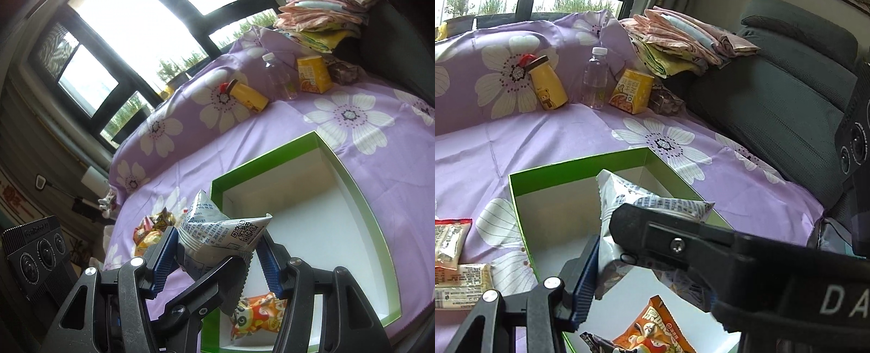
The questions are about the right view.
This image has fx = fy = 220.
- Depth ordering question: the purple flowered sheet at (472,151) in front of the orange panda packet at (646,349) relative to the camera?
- no
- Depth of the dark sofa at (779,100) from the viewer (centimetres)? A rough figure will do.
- around 62 centimetres
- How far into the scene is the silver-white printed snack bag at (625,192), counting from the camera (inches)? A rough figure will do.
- around 4 inches
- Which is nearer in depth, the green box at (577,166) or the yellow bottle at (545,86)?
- the green box
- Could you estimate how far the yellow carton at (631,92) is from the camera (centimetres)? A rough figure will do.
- around 56 centimetres
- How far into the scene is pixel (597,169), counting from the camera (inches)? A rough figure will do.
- around 11 inches
